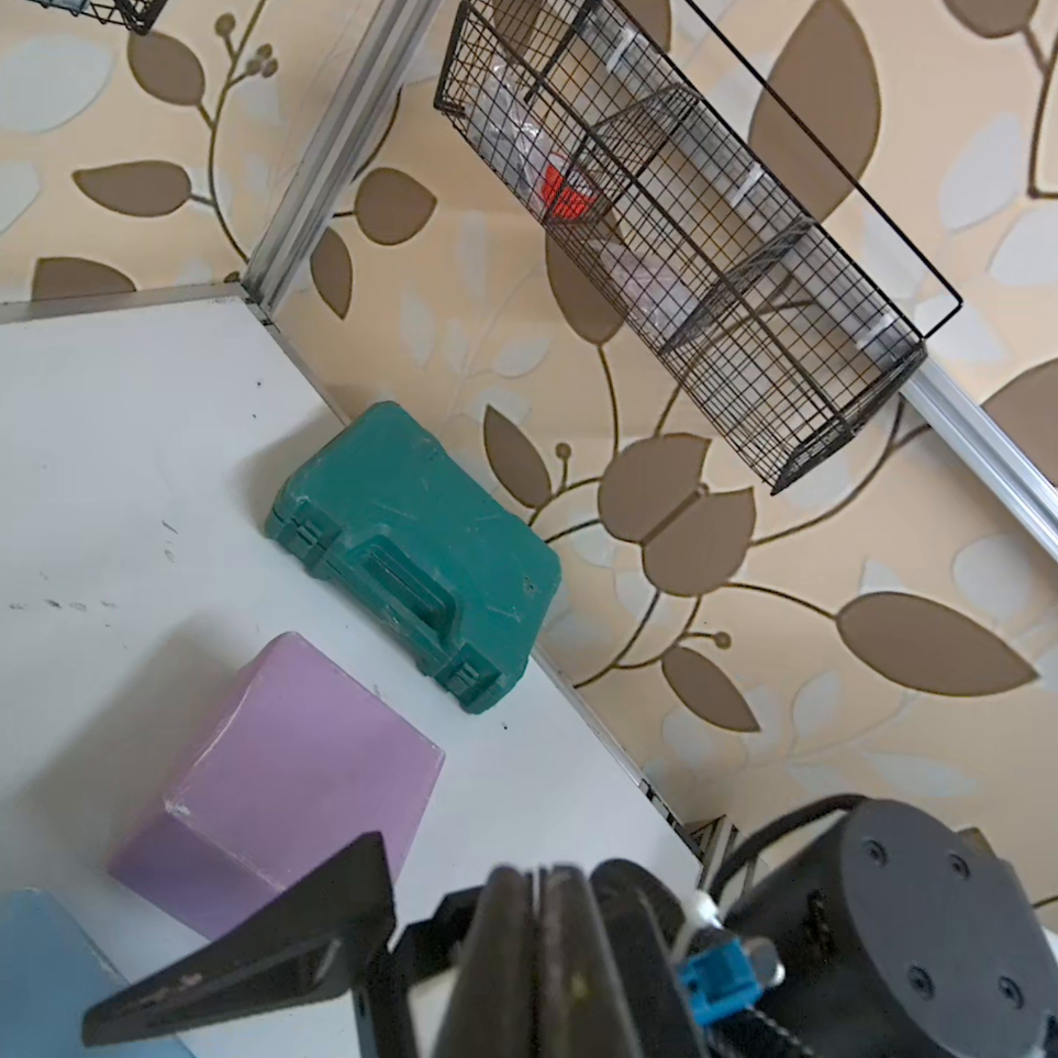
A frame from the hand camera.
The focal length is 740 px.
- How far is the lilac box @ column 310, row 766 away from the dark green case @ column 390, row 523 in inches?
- 9.0 in
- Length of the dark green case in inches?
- 9.4 in
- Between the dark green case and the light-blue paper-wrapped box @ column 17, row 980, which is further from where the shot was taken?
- The dark green case
